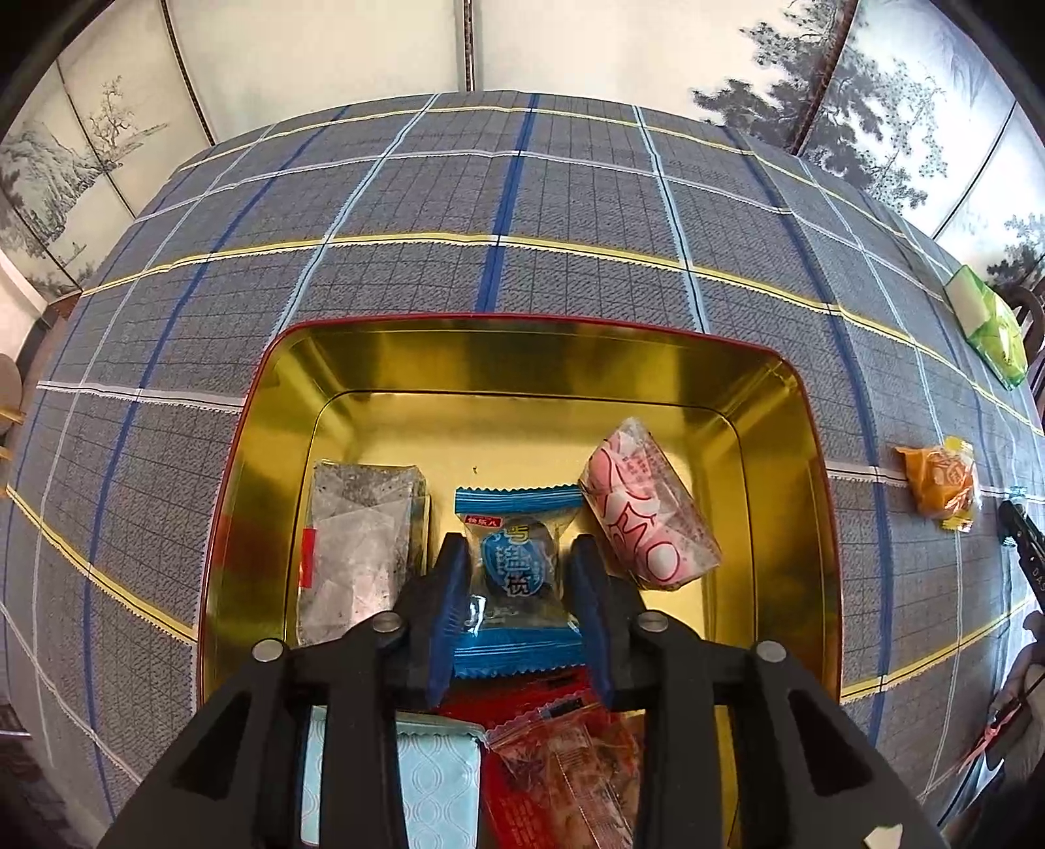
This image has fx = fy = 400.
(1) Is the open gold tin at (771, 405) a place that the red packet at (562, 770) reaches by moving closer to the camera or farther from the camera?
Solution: Farther
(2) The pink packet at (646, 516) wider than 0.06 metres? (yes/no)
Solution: No
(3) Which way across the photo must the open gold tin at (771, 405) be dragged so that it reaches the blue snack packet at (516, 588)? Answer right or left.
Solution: Left
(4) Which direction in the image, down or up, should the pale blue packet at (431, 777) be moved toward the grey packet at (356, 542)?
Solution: Up
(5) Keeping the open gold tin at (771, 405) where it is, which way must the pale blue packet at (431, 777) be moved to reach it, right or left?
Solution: Right
